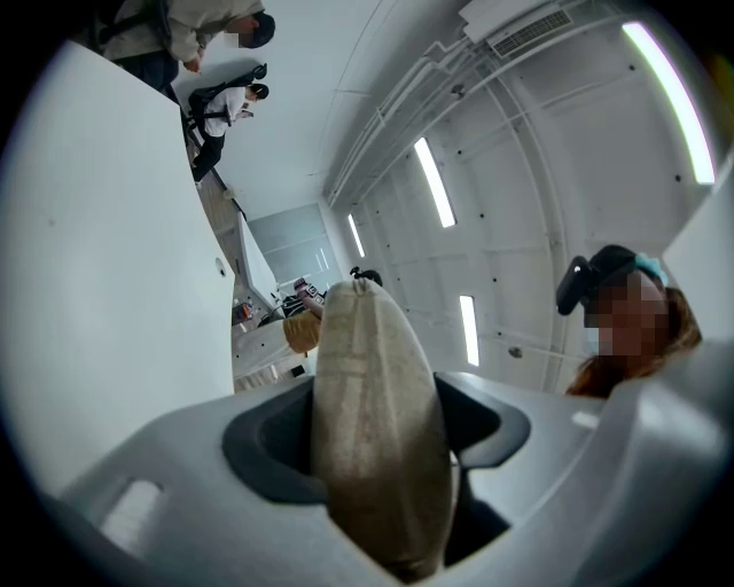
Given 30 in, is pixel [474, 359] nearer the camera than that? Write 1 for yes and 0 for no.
0
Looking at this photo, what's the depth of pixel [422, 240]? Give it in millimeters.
3499 mm or so.
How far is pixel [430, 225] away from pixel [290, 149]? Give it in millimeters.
Estimated: 2936 mm.
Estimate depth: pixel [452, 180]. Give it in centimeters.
231.9 cm from the camera.
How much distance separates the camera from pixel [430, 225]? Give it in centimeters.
314.2 cm.
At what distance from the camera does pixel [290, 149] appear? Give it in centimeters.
235.9 cm from the camera.
